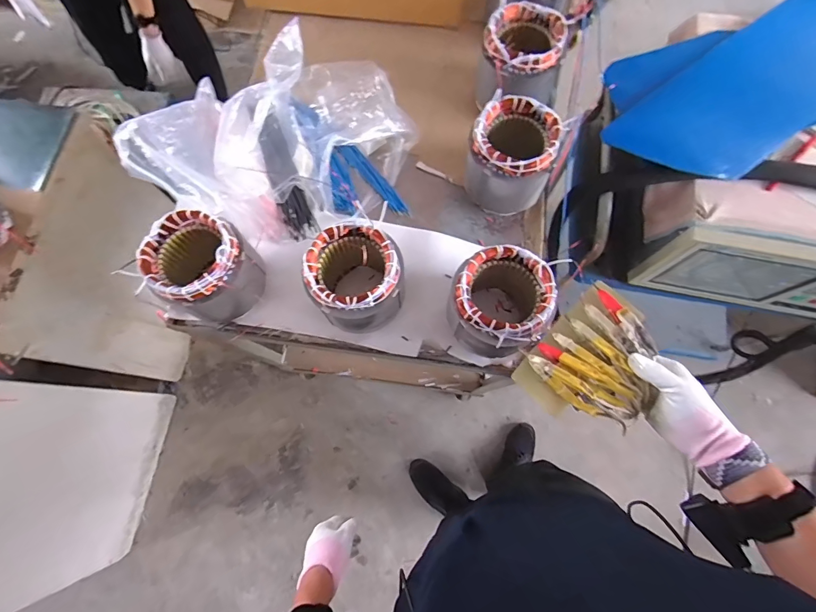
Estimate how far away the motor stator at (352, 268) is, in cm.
67.0
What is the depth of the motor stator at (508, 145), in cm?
72.5
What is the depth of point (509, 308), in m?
0.580
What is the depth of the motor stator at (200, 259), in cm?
66.7
